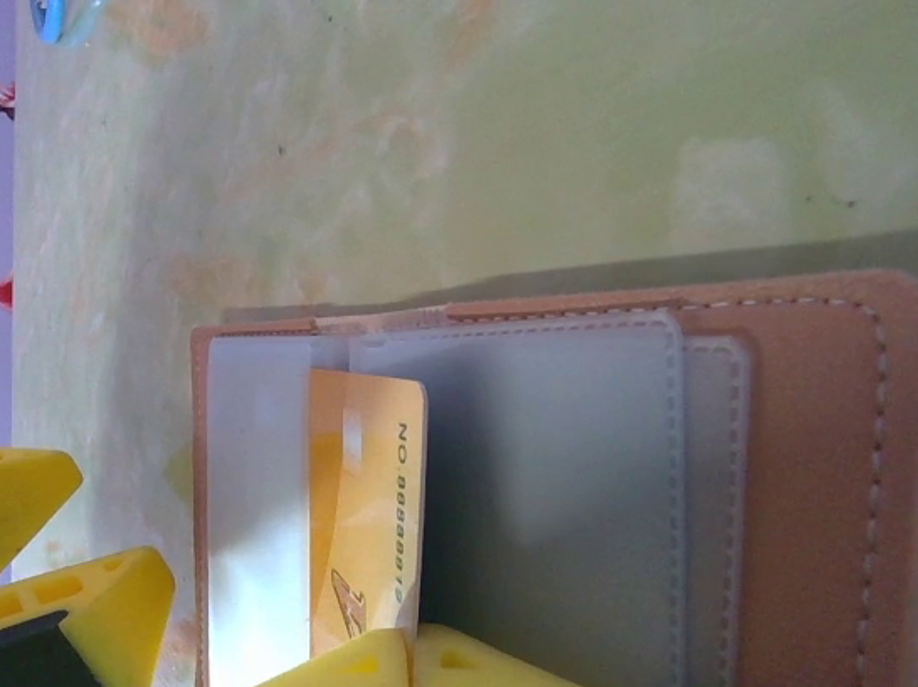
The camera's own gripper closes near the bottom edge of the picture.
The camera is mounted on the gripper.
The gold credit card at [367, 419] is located four centimetres from the end effector's fingertips.
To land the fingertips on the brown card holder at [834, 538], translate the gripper four centimetres to the right, three centimetres up and two centimetres back.
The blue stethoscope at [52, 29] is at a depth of thirty-six centimetres.
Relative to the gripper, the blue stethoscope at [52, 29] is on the left.
